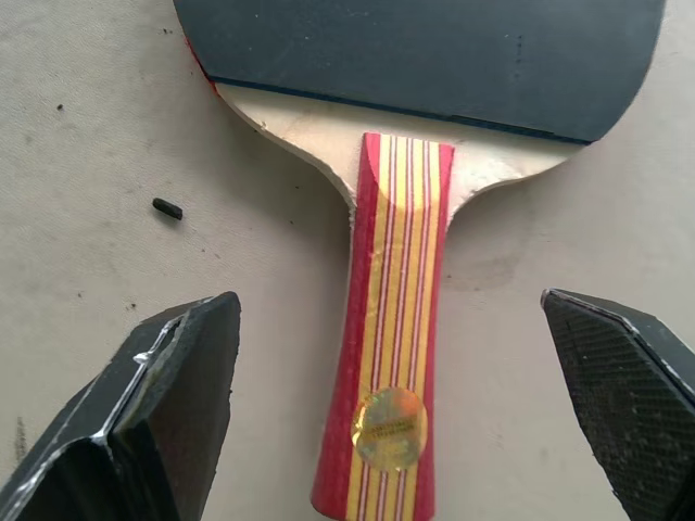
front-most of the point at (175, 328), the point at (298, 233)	The point at (175, 328)
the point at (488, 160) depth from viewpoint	13.2 centimetres
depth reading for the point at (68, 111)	12.5 centimetres
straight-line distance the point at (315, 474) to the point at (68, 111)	12.5 centimetres
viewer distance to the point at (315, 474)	11.4 centimetres
